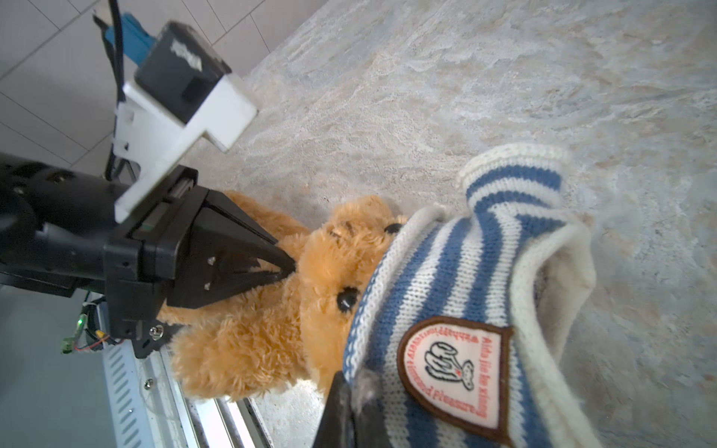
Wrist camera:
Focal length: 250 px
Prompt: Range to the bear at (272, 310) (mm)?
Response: 175mm

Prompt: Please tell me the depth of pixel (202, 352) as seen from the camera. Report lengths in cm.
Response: 16.1cm

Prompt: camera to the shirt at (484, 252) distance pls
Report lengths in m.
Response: 0.102m

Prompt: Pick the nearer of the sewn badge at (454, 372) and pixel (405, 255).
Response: the sewn badge at (454, 372)

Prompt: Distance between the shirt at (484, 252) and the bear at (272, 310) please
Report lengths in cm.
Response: 13.6cm

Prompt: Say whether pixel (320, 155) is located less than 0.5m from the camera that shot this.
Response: yep

